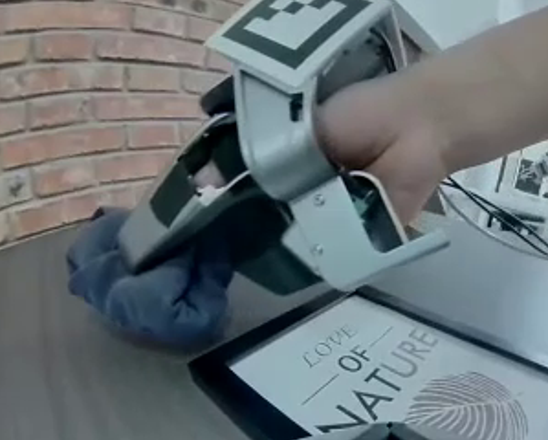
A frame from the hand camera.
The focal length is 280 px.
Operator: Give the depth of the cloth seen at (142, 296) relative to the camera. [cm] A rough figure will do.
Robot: About 17cm from the camera.
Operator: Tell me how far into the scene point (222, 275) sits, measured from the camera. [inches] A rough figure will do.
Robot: Point (222, 275) sits about 7in away.
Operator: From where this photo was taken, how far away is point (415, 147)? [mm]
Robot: About 118mm from the camera.
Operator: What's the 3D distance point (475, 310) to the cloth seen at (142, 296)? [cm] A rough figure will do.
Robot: ~26cm
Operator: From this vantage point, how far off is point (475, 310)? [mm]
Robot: Around 193mm.
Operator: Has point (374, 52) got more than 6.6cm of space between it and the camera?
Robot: yes
